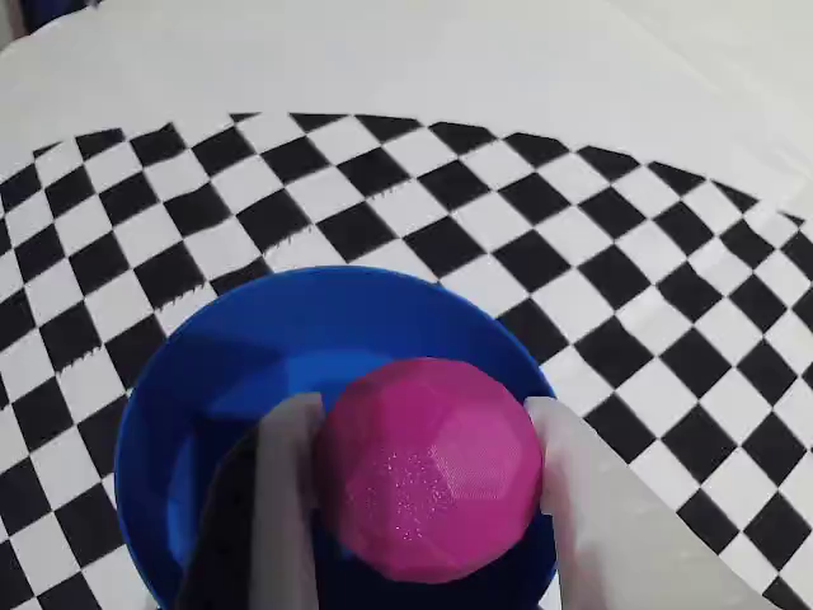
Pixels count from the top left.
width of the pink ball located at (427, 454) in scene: 36 millimetres
